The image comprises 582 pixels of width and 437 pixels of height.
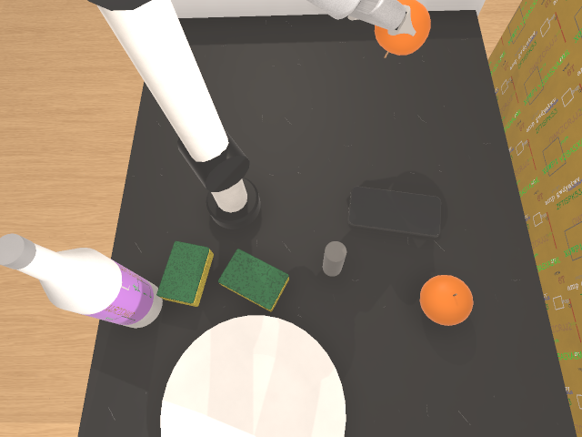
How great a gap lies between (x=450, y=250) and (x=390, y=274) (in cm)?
11.1

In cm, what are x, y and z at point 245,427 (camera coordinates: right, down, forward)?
(-6.5, 30.1, 55.7)

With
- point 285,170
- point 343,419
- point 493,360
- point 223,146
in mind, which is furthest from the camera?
point 285,170

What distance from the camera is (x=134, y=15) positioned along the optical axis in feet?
0.942

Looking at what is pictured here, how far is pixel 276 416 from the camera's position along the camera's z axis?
0.561 m

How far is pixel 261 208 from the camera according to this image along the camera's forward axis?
2.261 ft

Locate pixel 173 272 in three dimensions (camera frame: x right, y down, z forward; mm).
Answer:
(-187, 86, 614)

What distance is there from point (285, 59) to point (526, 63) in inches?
20.50

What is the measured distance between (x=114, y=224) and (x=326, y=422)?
129.8 centimetres

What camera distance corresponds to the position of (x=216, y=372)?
1.922 feet

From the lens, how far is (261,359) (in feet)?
1.939

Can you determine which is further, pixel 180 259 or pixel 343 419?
pixel 180 259

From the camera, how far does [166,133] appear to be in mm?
758

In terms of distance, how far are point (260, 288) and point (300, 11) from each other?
2.039 feet

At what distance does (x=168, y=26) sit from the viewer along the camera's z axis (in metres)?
0.314

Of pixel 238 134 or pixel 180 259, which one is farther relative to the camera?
pixel 238 134

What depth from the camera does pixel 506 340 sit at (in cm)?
59.1
